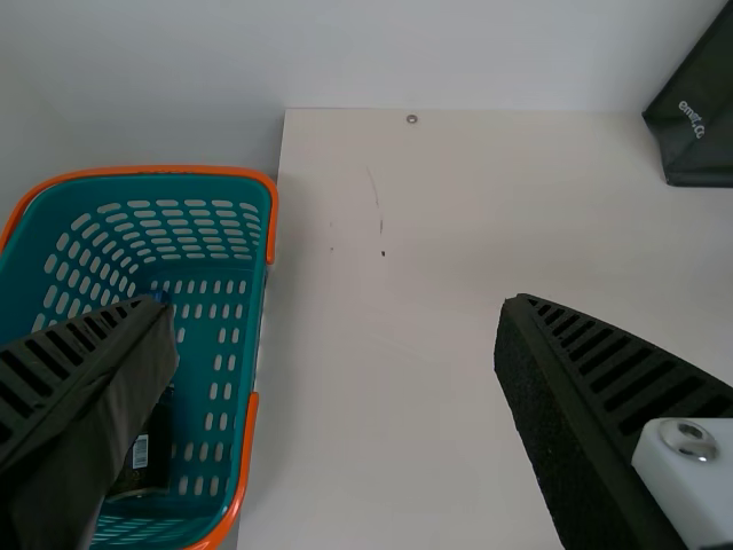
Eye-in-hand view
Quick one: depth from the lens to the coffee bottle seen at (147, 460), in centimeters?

Around 47.3 cm.

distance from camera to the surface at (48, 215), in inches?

Around 18.7 in.

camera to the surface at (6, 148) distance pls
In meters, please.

Around 0.534 m.

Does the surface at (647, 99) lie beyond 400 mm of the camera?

Yes.

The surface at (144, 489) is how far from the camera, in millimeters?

Around 464 mm.

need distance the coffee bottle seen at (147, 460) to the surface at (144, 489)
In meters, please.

Around 0.029 m.

